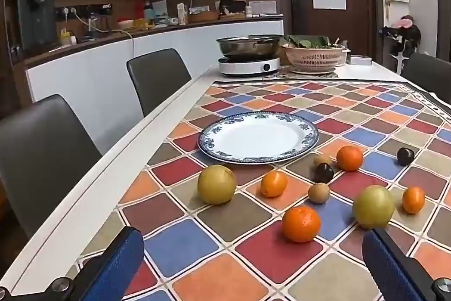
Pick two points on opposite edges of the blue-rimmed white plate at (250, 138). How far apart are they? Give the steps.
True size ≈ 21.6 cm
Opposite edges: (198, 140), (318, 134)
Apparent size = √((318 - 198)² + (140 - 134)²) = 120 px
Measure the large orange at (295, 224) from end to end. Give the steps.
True size ≈ 3.8 cm
Opposite edges: (282, 224), (320, 224)
Apparent size = 320 - 282 = 38 px
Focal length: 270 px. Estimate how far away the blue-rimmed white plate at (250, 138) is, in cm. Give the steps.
Distance from the camera = focal length · true size / apparent size = 270 · 21.6 / 120 = 48.6 cm
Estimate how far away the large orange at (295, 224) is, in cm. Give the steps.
Distance from the camera = focal length · true size / apparent size = 270 · 3.8 / 38 = 27.0 cm
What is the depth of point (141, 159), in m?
0.446
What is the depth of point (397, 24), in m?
1.912
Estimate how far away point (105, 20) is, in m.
1.461
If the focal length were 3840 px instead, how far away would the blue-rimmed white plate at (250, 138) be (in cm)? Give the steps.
Distance from the camera = focal length · true size / apparent size = 3840 · 21.6 / 120 = 691.2 cm
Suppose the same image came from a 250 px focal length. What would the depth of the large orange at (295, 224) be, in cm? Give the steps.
Distance from the camera = focal length · true size / apparent size = 250 · 3.8 / 38 = 25.0 cm
